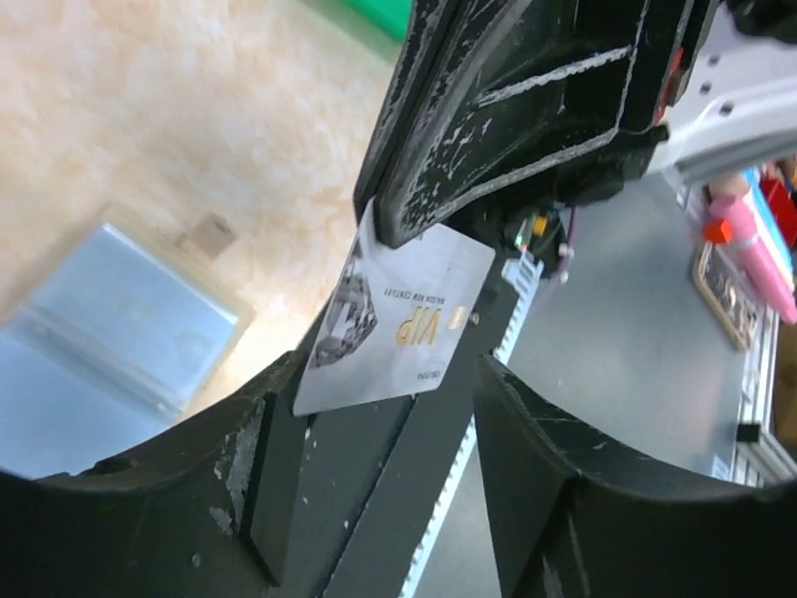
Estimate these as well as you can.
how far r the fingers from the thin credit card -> The fingertips are 1.6 cm from the thin credit card.
